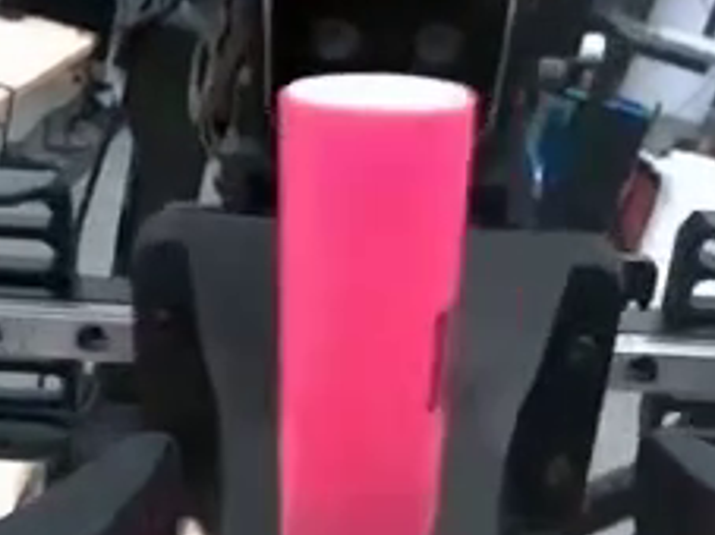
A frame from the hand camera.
In this picture, how far from the camera is the spot at pixel (417, 451)? (in inches)

4.0 in

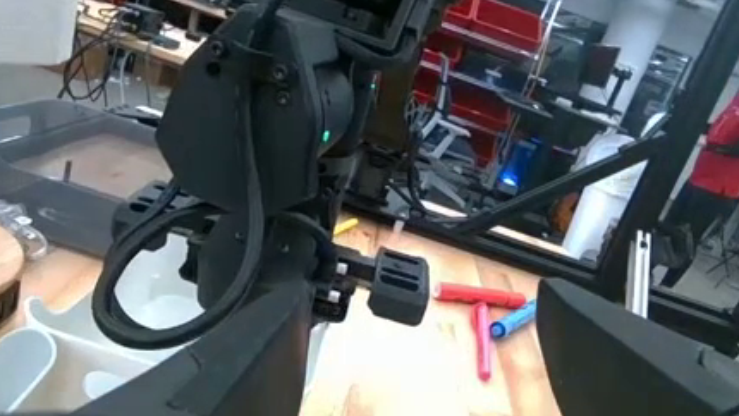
In this picture, how far from the camera is the spot at pixel (397, 406)? (in inches)

16.1 in

